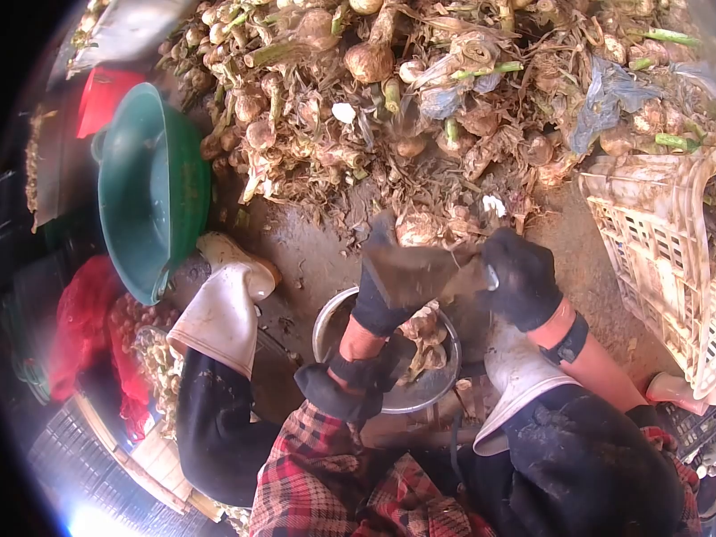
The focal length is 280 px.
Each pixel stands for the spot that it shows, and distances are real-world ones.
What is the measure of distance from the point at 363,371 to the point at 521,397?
167 millimetres

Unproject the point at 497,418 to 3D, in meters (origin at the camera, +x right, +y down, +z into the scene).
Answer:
(0.144, 0.163, 0.237)

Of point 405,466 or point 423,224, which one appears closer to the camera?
point 423,224

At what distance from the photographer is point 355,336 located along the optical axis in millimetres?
257

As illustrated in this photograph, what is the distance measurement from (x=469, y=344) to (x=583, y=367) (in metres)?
0.321

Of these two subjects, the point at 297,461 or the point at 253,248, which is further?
the point at 253,248

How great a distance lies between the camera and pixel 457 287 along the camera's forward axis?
218mm

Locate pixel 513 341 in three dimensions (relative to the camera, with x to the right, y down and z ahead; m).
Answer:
(0.237, 0.114, 0.367)

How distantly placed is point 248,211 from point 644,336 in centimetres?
98.4

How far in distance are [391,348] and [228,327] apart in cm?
30.6

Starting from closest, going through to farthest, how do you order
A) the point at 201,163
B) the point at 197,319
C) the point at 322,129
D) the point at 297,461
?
1. the point at 297,461
2. the point at 322,129
3. the point at 197,319
4. the point at 201,163

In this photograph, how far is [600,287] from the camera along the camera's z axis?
1.268ft

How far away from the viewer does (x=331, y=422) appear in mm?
253

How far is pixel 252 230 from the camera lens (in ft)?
1.919

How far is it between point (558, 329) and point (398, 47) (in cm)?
38.0

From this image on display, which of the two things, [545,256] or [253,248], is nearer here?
[545,256]

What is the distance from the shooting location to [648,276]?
23.7cm

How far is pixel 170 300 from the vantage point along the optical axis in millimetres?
811

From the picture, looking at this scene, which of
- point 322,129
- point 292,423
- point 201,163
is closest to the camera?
point 292,423

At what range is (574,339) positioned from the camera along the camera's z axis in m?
0.210

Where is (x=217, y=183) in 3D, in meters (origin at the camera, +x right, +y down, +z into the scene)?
(-0.330, -0.192, 0.555)

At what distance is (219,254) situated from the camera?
54.4 cm

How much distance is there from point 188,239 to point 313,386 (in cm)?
49.2
